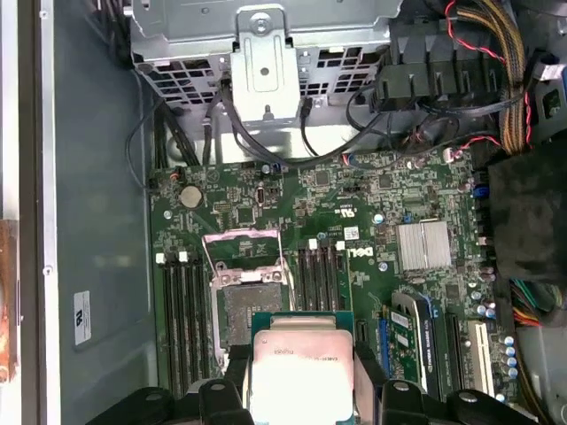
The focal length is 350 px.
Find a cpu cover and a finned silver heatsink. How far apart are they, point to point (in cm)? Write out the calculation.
Cpu cover: at (244, 235), depth ~ 32.6 cm
Finned silver heatsink: at (423, 245), depth ~ 31.4 cm
Difference in the image plane ~ 16.2 cm
Depth difference = 32.6 - 31.4 = 1.2 cm
Distance = sqrt(difference in the image plane**2 + depth difference**2) = sqrt(16.2**2 + 1.2**2) = 16.2 cm
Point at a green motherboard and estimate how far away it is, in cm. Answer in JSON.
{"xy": [354, 190], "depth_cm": 32.5}
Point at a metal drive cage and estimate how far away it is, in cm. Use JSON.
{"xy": [266, 44], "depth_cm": 25.6}
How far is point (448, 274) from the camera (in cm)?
32.1
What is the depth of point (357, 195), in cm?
32.8
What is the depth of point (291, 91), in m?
0.25
